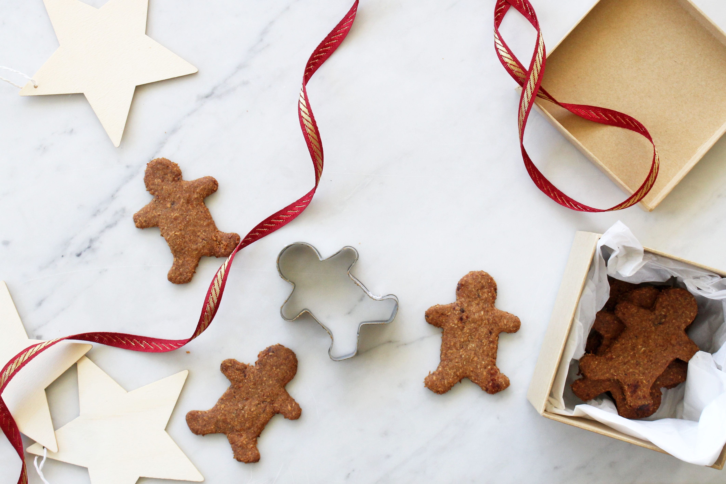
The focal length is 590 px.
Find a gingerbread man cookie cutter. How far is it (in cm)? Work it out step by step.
Position in the image: (331, 296)
Edge pixels: (281, 250), (386, 324)
Size in pixels = sqrt((386 - 281)^2 + (324 - 250)^2) = 128 px
Physical size ≈ 7.4 cm
Depth = focal length * physical size / size in pixels = 590 * 7.4 / 128 = 34.1 cm
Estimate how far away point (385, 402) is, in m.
0.341
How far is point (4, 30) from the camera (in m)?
0.350
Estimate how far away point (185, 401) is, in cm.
34.3
